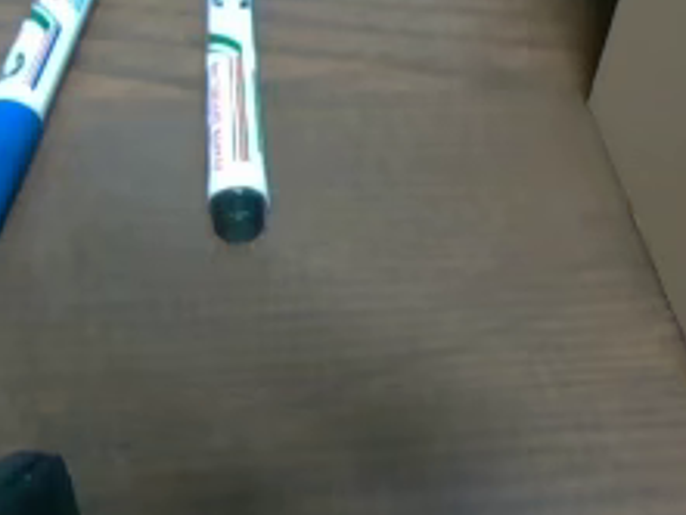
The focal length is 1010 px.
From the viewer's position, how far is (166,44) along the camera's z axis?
329 millimetres

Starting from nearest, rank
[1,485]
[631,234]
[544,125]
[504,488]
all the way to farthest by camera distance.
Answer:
[1,485] < [504,488] < [631,234] < [544,125]

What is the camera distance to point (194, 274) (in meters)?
0.276

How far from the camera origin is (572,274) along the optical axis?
281 millimetres

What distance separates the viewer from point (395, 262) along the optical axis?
282mm

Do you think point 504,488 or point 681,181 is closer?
point 504,488

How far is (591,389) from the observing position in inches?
10.21

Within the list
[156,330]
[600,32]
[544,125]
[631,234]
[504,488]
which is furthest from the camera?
[600,32]

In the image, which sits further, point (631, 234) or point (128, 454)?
point (631, 234)

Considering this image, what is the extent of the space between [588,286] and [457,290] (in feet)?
0.122

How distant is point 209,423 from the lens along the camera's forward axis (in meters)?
0.251

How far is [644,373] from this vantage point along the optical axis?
0.263 meters

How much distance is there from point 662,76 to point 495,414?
0.343ft

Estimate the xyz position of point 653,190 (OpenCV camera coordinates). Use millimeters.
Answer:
(91, -19, 287)

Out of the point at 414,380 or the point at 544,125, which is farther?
the point at 544,125

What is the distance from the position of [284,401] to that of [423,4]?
16.1 cm

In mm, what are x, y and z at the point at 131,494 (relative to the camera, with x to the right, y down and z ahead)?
(-45, 51, 240)

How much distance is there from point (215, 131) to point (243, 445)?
3.47 inches

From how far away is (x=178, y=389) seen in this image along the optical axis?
0.256 m

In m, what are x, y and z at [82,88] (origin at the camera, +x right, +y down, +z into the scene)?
(-0.076, -0.051, 0.315)

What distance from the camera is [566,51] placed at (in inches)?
13.38

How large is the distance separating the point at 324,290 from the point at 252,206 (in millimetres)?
29

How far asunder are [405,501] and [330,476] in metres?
0.018
